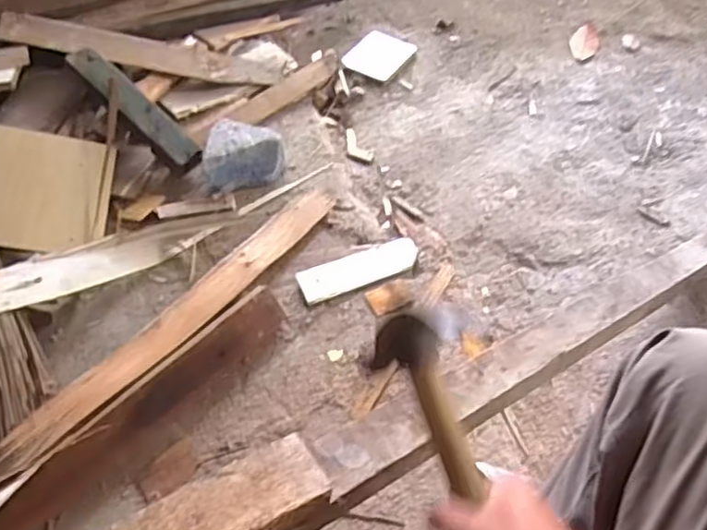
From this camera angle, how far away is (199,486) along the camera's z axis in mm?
508

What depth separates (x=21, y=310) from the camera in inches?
37.29

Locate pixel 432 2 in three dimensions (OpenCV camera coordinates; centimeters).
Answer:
(18.8, -62.2, 154.2)

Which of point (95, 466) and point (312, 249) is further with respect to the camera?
point (312, 249)

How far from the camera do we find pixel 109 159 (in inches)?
44.59

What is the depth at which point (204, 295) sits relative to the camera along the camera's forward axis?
100.9cm

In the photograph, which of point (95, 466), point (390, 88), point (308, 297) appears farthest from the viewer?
point (390, 88)

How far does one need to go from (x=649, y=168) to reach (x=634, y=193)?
7.8cm

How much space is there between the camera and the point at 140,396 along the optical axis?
0.866 m

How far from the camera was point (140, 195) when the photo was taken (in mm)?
1172

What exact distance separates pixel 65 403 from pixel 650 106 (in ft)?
3.888

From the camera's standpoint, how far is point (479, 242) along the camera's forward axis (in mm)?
1110

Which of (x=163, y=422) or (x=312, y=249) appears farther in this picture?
(x=312, y=249)

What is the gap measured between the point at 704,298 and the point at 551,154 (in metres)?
0.380

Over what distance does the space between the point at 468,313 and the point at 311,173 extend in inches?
15.17

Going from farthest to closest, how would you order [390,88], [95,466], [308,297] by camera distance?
[390,88] > [308,297] > [95,466]

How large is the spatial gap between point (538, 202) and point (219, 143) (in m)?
0.573

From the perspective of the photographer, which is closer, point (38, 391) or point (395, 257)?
point (38, 391)

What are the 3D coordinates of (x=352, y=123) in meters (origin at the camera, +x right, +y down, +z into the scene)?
(-0.002, -0.283, 1.300)

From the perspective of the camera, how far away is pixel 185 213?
1.115 m

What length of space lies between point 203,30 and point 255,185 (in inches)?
17.44

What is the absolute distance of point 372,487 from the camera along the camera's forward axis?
59.3cm

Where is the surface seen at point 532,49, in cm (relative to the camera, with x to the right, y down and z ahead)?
(39.1, -47.1, 142.2)
